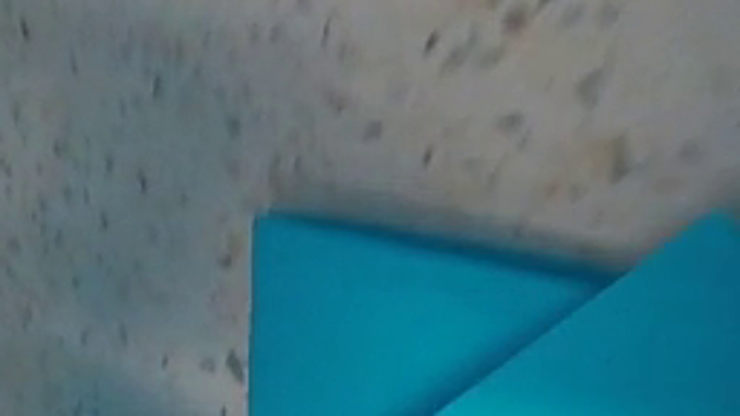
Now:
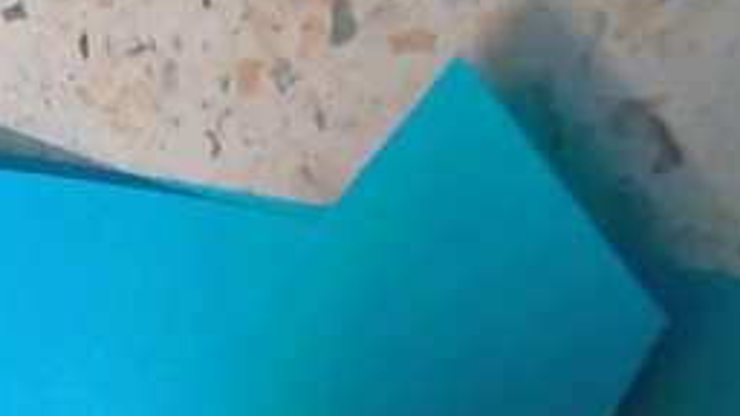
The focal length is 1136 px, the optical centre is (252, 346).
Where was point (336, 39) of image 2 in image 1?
[614, 176]
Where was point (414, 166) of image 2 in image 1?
[663, 252]
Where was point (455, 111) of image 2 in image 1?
[693, 224]
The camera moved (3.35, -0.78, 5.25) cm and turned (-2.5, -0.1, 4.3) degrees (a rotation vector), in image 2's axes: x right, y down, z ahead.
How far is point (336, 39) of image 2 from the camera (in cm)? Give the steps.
Same point in image 1: (614, 176)
Lens distortion: small
With the camera's turn undone = (614, 176) rotated by (2.5, 0.1, -4.3) degrees = (603, 98)
Shift in x = 603 − 336 = 267 px
Pixels from centre = 603 − 252 = 351 px
Depth = (focal length × move right − pixels from centre × move ahead) / shift = (1136 × 3.35 − 351 × 5.25) / 267 = (3805.6 − 1842.75) / 267 = 1962.85 / 267 = 7.4 cm
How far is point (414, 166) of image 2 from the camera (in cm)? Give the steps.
Same point in image 1: (663, 252)
Lens distortion: small
With the camera's turn undone = (663, 252) rotated by (2.5, 0.1, -4.3) degrees = (657, 171)
Shift in x = 657 − 414 = 243 px
Pixels from centre = 657 − 252 = 405 px
Depth = (focal length × move right − pixels from centre × move ahead) / shift = (1136 × 3.35 − 405 × 5.25) / 243 = (3805.6 − 2126.25) / 243 = 1679.35 / 243 = 6.9 cm
